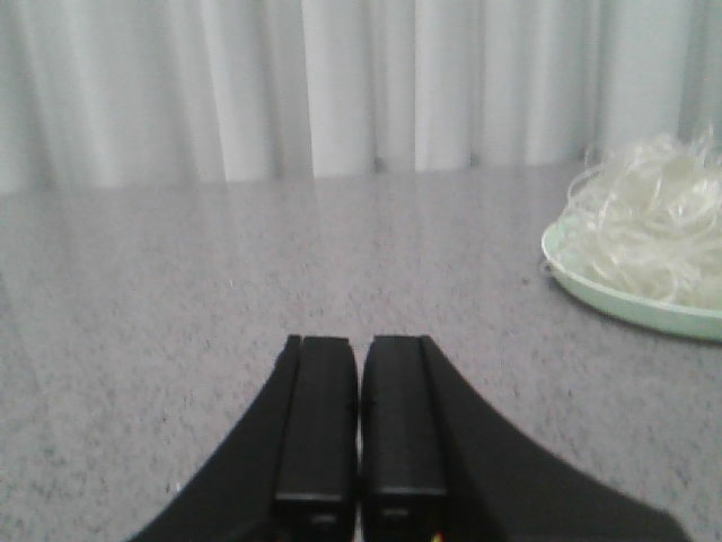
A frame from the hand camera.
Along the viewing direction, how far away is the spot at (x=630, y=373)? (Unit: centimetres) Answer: 27.5 cm
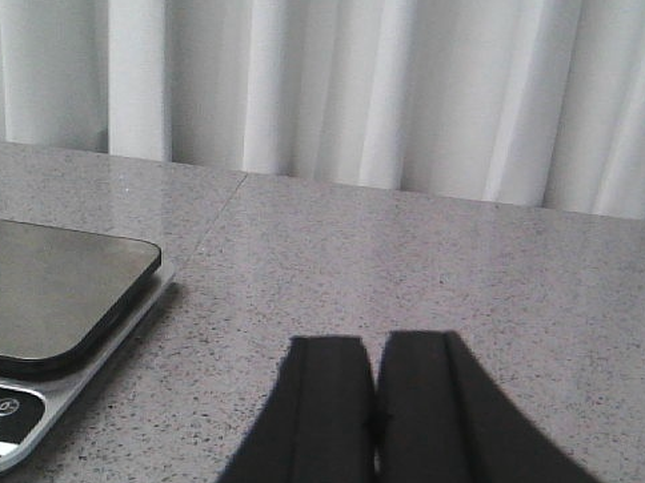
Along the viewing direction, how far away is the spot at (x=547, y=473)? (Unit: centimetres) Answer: 7.2 cm
